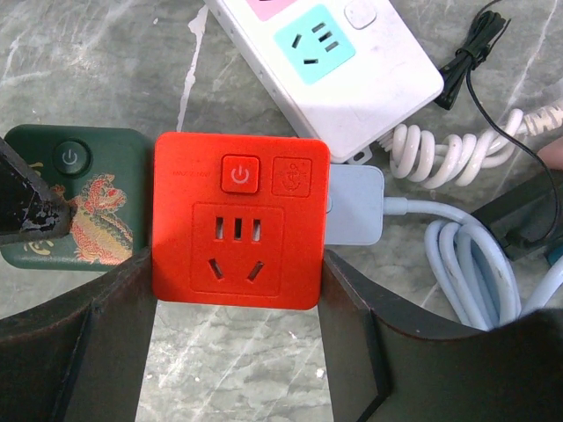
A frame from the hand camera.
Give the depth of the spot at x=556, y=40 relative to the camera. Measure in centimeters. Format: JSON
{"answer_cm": 25.3}

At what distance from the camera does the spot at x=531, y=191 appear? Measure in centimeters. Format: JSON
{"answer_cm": 21.4}

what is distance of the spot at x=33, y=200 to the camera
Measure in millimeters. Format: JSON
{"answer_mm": 123}

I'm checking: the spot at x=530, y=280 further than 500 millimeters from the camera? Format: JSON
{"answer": false}

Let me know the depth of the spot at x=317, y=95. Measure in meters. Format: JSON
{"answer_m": 0.206}

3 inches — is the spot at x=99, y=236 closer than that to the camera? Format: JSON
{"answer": false}

